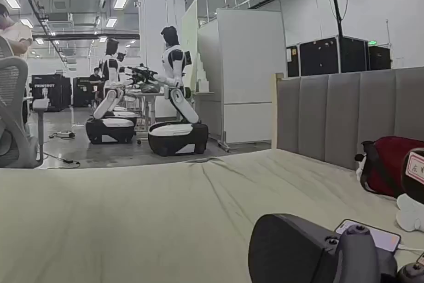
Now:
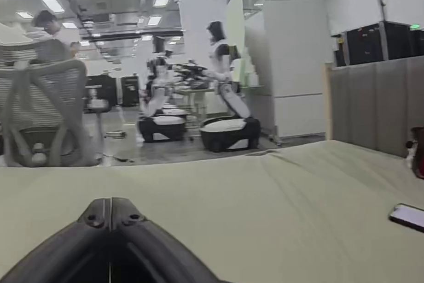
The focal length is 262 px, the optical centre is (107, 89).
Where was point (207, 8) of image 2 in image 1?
[165, 14]
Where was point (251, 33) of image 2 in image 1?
[204, 40]
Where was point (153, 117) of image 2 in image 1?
[103, 119]
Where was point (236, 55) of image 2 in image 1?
[188, 61]
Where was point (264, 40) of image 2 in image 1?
[217, 48]
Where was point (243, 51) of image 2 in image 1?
[195, 57]
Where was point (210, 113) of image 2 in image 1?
[159, 117]
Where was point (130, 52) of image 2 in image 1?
[86, 52]
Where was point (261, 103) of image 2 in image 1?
[210, 110]
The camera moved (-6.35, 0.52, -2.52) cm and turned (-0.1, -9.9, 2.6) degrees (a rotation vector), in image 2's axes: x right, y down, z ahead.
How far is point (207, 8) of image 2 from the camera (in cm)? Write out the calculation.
In image 1: (165, 14)
Lens distortion: too large to triangulate
Depth by eye ≈ 563.8 cm
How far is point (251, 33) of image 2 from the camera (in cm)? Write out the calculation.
In image 1: (204, 40)
Lens distortion: too large to triangulate
Depth by eye ≈ 325.4 cm
